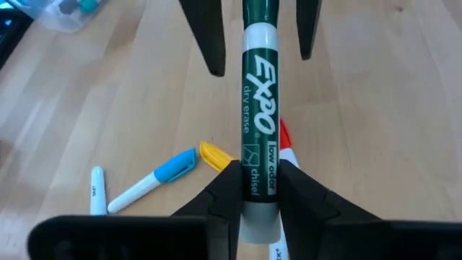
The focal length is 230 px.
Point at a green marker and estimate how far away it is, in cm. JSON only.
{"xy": [260, 228], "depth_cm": 9.4}
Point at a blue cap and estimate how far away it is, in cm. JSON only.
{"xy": [180, 165], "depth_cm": 18.9}
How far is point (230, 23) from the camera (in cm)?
27.1
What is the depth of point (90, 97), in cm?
28.8
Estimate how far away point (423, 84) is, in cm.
16.8
